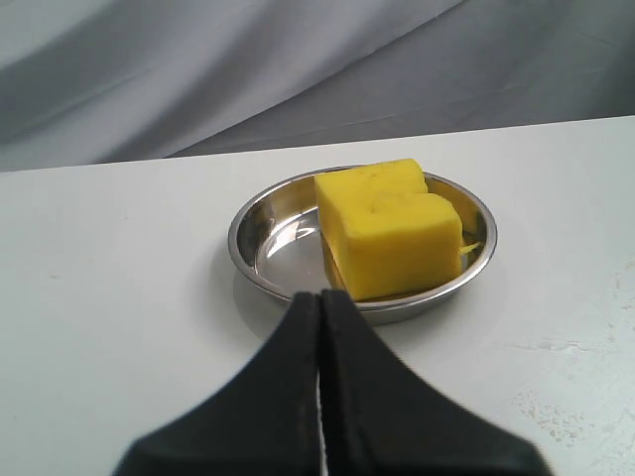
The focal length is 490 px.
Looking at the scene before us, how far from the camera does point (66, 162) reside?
3.466ft

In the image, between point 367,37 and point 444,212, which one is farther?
point 367,37

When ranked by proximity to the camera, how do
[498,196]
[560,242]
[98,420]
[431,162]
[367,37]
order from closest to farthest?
[98,420] → [560,242] → [498,196] → [431,162] → [367,37]

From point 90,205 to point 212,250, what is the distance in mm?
190

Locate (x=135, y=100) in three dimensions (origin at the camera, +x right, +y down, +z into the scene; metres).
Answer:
(-0.371, -0.238, 1.012)

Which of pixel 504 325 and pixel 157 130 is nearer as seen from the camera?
pixel 504 325

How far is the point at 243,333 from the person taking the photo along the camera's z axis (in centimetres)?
36.5

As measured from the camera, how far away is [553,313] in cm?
35.6

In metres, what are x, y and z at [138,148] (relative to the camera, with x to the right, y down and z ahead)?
(-0.388, -0.148, 1.074)

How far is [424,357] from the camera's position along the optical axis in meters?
0.331

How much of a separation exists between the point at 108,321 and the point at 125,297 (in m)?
0.029

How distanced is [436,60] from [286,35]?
304 mm

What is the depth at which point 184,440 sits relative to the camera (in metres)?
0.057

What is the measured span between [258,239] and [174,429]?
0.382 metres

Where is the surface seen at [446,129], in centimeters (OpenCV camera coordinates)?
(29.2, -19.3, 108.9)

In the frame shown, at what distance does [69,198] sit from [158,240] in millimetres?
167

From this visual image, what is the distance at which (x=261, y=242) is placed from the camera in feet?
1.451

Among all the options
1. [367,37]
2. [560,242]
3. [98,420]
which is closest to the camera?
[98,420]

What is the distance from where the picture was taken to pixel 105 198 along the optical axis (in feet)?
1.859

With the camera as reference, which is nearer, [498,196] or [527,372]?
[527,372]

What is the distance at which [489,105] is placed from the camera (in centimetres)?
105.4

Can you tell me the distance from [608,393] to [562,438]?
0.048m

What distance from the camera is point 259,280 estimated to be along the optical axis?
1.131 feet
